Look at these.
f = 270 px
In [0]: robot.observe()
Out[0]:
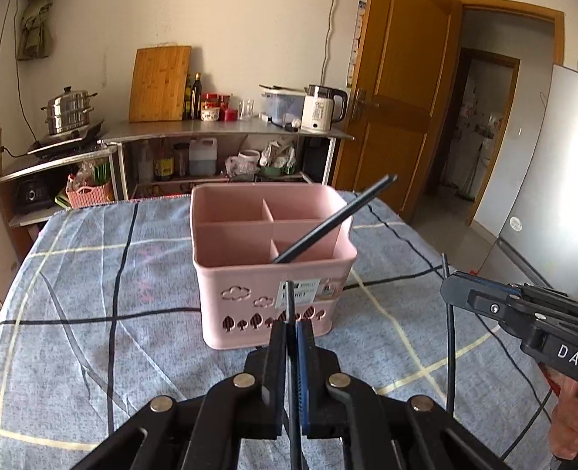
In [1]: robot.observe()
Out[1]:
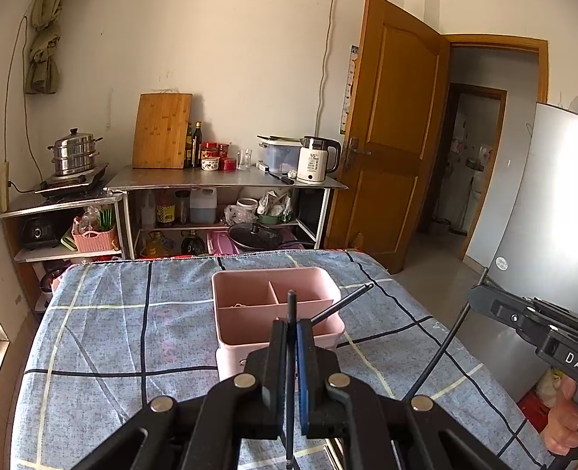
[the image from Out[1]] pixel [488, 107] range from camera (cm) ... 228.4
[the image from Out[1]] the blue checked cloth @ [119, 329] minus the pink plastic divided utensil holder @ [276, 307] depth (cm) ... 5.0
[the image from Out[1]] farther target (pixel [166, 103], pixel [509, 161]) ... pixel [509, 161]
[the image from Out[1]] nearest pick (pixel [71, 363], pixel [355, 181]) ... pixel [71, 363]
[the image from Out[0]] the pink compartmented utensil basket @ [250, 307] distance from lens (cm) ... 23.8
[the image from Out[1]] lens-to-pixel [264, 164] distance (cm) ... 154.2
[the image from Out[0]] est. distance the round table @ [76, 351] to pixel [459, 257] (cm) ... 237.4
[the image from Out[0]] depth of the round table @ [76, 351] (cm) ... 20.2
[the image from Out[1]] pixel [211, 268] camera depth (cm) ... 55.7
